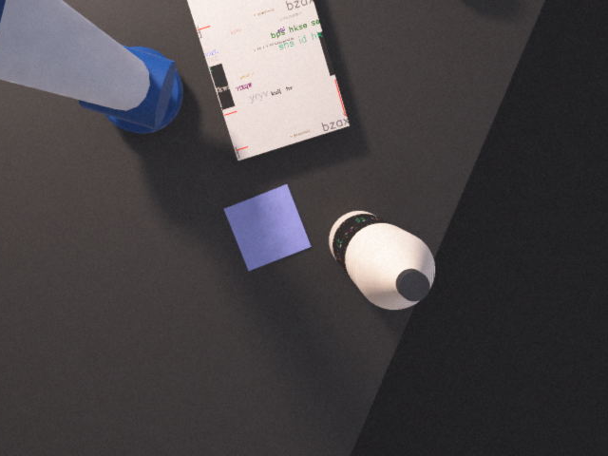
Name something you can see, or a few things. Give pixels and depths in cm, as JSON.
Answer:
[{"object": "tile", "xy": [267, 227], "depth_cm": 89.2}, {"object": "bottle", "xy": [382, 259], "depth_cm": 64.5}]

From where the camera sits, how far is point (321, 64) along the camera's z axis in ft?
2.759

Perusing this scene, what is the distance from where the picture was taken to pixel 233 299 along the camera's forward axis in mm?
903

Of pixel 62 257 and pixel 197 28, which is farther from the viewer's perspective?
pixel 62 257

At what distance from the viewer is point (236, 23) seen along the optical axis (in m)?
0.824

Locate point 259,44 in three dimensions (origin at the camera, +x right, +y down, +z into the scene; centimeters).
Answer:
(-6.1, -25.2, 83.0)

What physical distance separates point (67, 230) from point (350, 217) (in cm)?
41.0

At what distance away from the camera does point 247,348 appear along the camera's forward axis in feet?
3.001

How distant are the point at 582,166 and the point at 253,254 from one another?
3.527 feet

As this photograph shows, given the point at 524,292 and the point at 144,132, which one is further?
the point at 524,292

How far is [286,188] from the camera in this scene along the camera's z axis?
0.887 metres

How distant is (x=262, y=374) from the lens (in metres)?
0.922

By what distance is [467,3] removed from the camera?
2.885 ft

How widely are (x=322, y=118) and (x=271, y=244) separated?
0.648ft

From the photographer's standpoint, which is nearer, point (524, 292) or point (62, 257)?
point (62, 257)

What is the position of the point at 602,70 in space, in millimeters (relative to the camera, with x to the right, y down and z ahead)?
(748, -395, 1574)

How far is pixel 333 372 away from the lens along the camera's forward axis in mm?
931

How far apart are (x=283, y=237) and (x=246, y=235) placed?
0.055m
